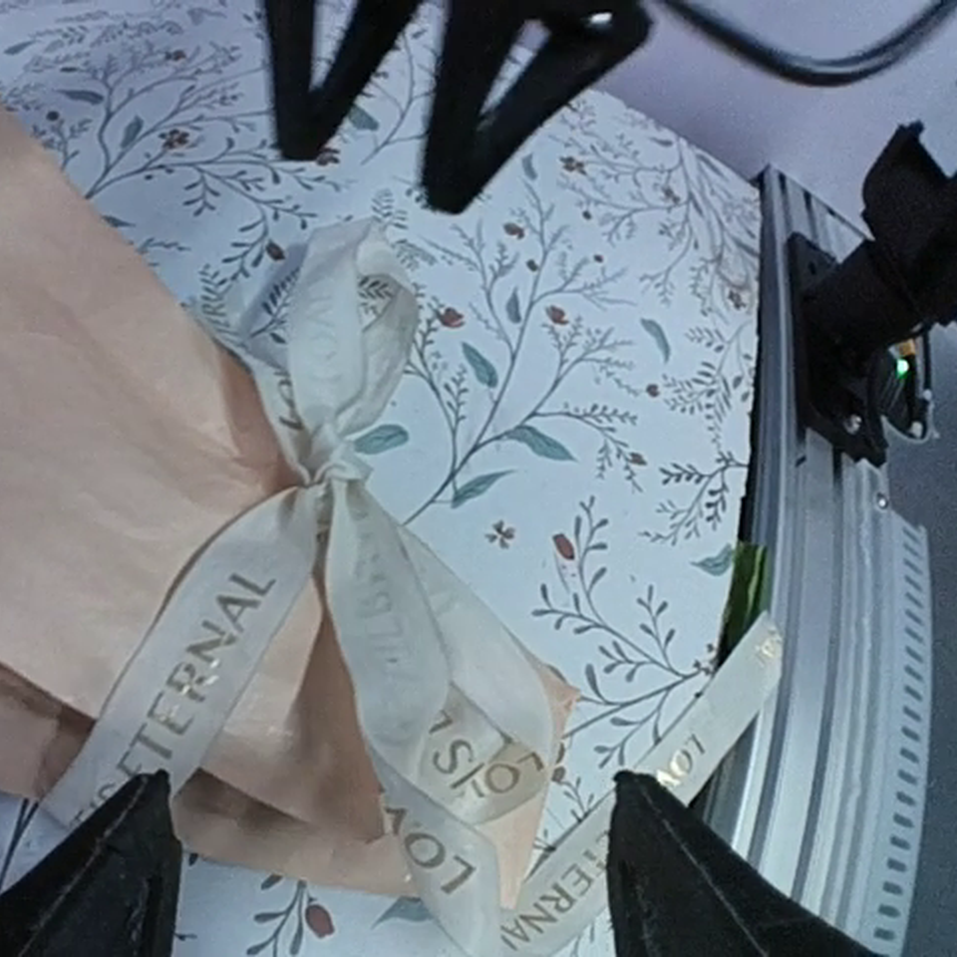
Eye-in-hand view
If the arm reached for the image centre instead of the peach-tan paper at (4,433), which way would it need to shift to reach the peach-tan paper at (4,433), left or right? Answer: Left
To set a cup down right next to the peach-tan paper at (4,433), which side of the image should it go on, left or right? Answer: Left
